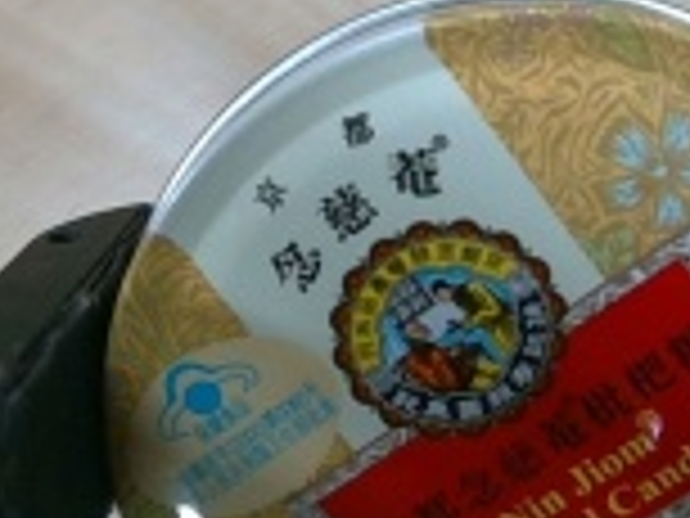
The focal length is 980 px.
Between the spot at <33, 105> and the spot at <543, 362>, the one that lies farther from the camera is the spot at <33, 105>.
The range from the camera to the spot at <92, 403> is 3 in.
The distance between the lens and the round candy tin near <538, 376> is 3 in.
